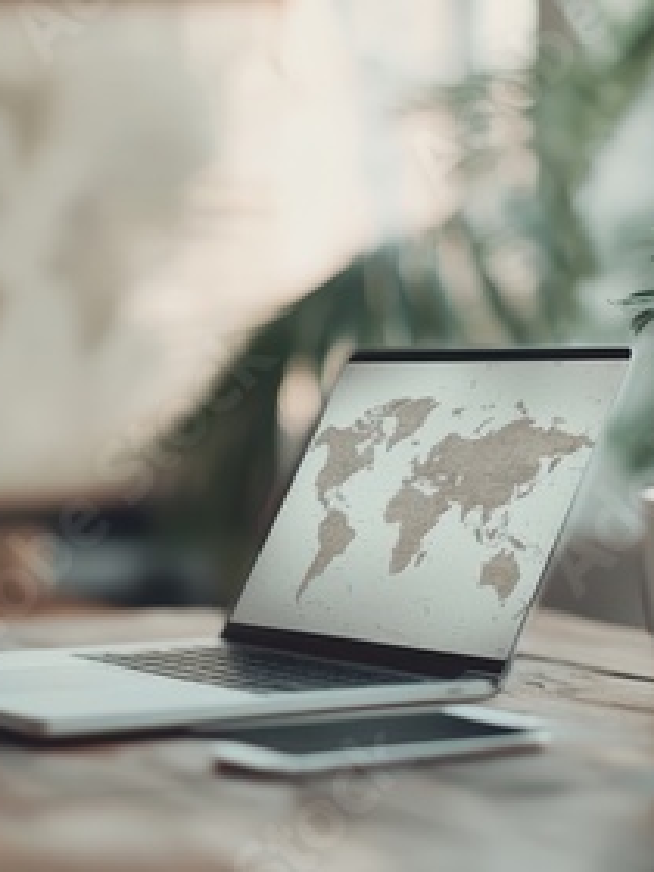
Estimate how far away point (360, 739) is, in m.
1.047
